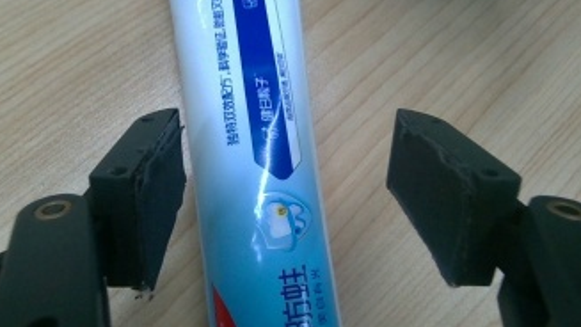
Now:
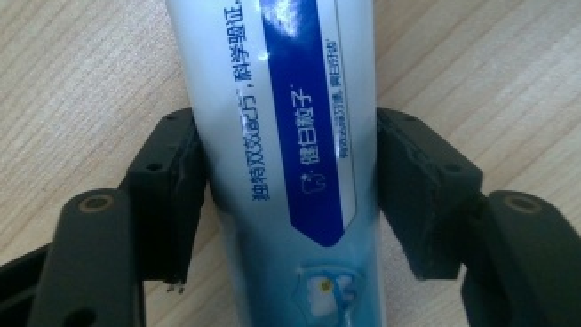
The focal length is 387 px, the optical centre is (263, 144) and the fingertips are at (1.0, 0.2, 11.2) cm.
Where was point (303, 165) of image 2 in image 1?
[263, 121]
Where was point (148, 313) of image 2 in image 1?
[113, 316]
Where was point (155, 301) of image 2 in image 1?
[120, 304]
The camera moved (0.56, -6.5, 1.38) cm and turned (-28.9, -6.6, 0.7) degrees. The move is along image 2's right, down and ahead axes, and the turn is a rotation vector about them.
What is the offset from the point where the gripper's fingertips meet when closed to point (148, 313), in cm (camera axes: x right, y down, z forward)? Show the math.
Same point in image 1: (113, 316)
Lens distortion: small
With the camera's turn undone = (113, 316) rotated by (28.9, 6.6, -0.7) degrees = (174, 110)
Parallax in y = 110 - 313 = -203 px
Pixels from centre = 110 - 144 = -34 px
Depth = (focal length × move down - pixels from centre × move ahead) / parallax = (387 × (-6.5) - (-34) × 1.38) / (-203) = (-2515.5 - (-46.92)) / (-203) = -2468.58 / (-203) = 12.2 cm
Right of the camera = (x - centre x) × depth / focal length = (148 - 263) × 12.2 / 387 = -3.6 cm
Down from the camera = (y - centre y) × depth / focal length = (313 - 144) × 12.2 / 387 = 5.3 cm
From the fingertips = (right, down, depth) - fingertips = (-3.6, 5.3, 12.2) - (1.0, 0.2, 11.2) = (-4.6, 5.1, 1.0) cm
Between the fingers? no
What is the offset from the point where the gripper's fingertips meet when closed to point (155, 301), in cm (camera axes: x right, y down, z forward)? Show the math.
Same point in image 1: (120, 304)
Lens distortion: small
With the camera's turn undone = (120, 304) rotated by (28.9, 6.6, -0.7) degrees = (178, 100)
Parallax in y = 100 - 301 = -201 px
Pixels from centre = 100 - 144 = -44 px
Depth = (focal length × move down - pixels from centre × move ahead) / parallax = (387 × (-6.5) - (-44) × 1.38) / (-201) = (-2515.5 - (-60.72)) / (-201) = -2454.78 / (-201) = 12.2 cm
Right of the camera = (x - centre x) × depth / focal length = (155 - 263) × 12.2 / 387 = -3.4 cm
Down from the camera = (y - centre y) × depth / focal length = (301 - 144) × 12.2 / 387 = 4.9 cm
From the fingertips = (right, down, depth) - fingertips = (-3.4, 4.9, 12.2) - (1.0, 0.2, 11.2) = (-4.4, 4.7, 1.0) cm
Between the fingers? no
